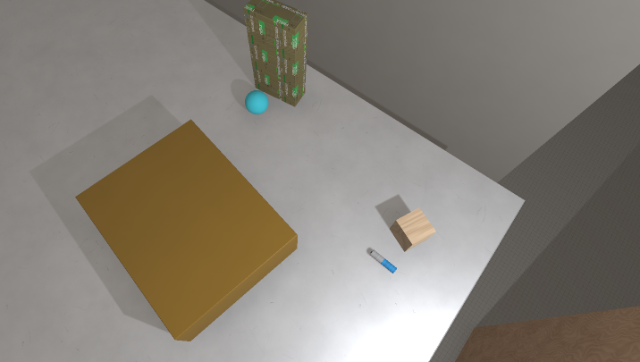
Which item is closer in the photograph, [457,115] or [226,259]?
[226,259]

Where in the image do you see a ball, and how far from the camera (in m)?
(256, 102), 0.639 m

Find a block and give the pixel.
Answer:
(412, 229)

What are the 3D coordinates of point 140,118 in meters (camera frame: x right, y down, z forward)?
(-0.330, -0.115, 0.655)

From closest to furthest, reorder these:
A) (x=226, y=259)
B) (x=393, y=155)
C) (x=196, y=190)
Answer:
1. (x=226, y=259)
2. (x=196, y=190)
3. (x=393, y=155)

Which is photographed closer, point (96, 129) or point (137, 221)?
point (137, 221)

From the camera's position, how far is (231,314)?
0.523 metres

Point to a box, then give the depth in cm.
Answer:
[277,47], 57.2 cm

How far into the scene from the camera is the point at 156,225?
19.50 inches

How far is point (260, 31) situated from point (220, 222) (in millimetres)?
297

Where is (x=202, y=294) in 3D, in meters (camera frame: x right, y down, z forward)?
(-0.152, 0.147, 0.461)

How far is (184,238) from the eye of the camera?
49.0cm

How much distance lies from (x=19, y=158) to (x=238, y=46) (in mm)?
448

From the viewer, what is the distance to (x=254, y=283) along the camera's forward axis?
0.531 m

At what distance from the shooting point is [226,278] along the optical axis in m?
0.471

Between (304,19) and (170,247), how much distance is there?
14.78 inches

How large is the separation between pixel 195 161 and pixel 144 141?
0.161m

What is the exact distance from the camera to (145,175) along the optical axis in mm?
526

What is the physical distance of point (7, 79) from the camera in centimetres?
67.4

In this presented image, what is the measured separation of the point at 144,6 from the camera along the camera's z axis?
2.543 feet
